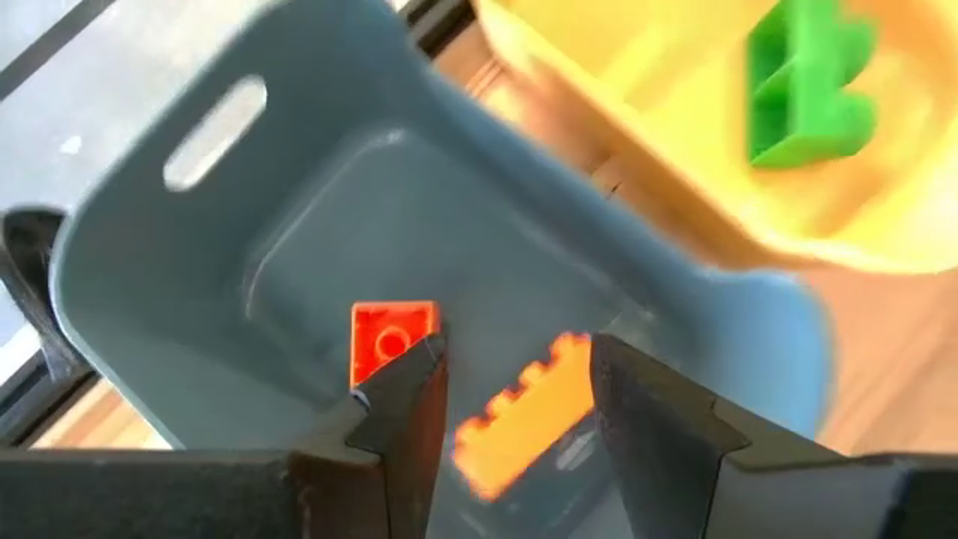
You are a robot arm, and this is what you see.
If the gripper must move toward the green block @ (810, 47), should it shift left or right in the camera image?
Answer:
right
Cutting the photo along a vertical line between the red-orange block @ (394, 324) and the green block @ (810, 47), which half, right or left, would the red-orange block @ (394, 324) end up in?
Answer:
left
Splitting the photo down the middle, which half would be wrong to throw away if the part of the matt yellow bin @ (636, 60) is needed, right or left?
Answer:
right
If the gripper ignored the item closer to the image's bottom edge, which of the red-orange block @ (394, 324) or the green block @ (810, 47) would it pick?
Answer:
the green block
